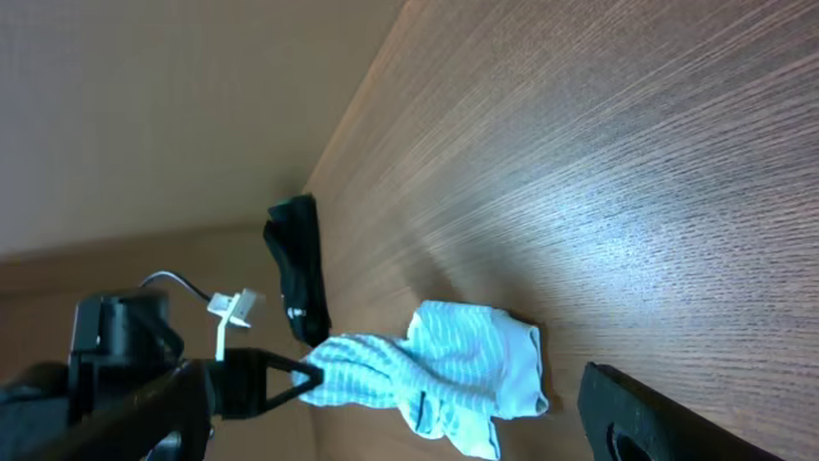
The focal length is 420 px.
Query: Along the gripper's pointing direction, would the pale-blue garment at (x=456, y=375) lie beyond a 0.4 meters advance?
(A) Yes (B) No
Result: B
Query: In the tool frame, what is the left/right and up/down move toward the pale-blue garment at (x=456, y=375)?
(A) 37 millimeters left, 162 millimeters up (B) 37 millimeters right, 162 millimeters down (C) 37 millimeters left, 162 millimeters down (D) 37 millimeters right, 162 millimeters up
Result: B
